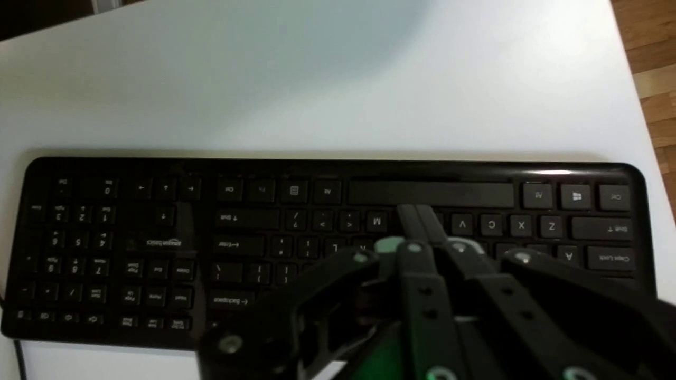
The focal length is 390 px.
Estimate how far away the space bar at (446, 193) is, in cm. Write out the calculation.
Real span ≈ 11.0 cm
Edge pixels: (349, 192), (513, 195)
Apparent span = sqrt((513 - 349)^2 + (195 - 192)^2) = 164 px
Distance = focal length * real span / apparent span = 390 * 11.0 / 164 = 26.2 cm
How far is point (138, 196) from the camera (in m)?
0.290
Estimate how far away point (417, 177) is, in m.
0.270
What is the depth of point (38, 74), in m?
0.328
